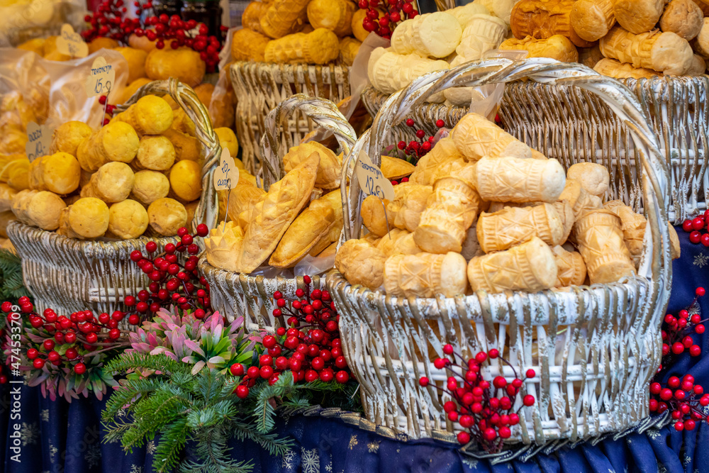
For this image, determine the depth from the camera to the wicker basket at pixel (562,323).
About 769 millimeters.
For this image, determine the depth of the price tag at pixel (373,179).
About 862 millimeters.
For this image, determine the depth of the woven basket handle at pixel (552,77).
About 836 millimeters.
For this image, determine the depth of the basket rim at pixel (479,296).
About 766 millimeters.
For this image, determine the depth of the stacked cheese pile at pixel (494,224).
About 806 millimeters.
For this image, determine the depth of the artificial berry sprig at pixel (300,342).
About 913 millimeters.
